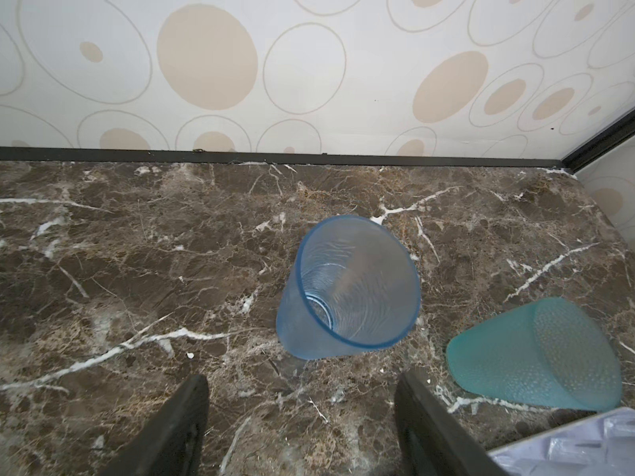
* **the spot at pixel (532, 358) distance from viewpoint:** 220 millimeters.
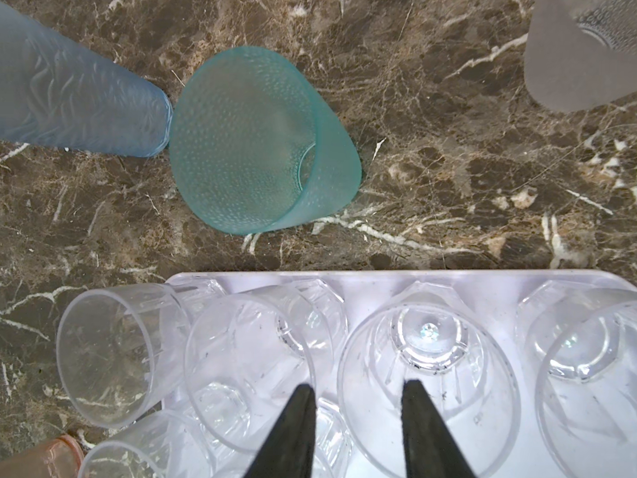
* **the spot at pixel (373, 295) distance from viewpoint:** 236 millimeters.
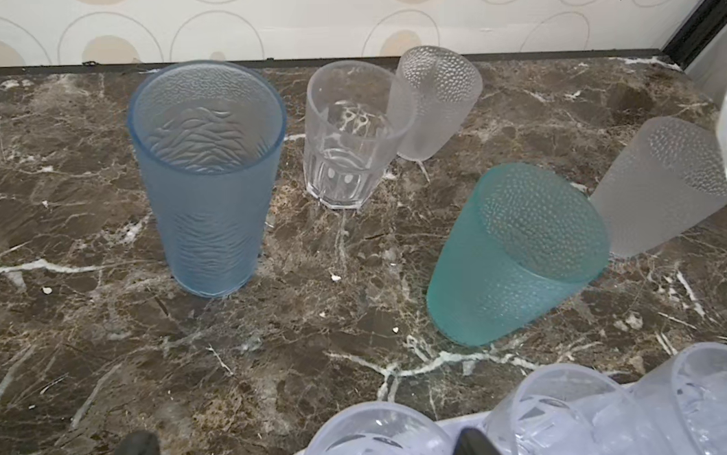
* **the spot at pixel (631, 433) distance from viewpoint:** 264 millimeters.
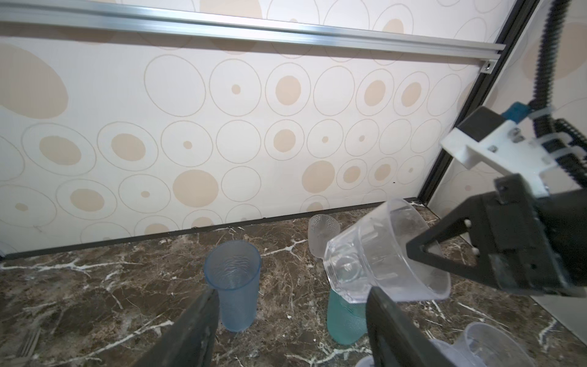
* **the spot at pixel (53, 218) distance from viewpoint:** 457 millimeters.
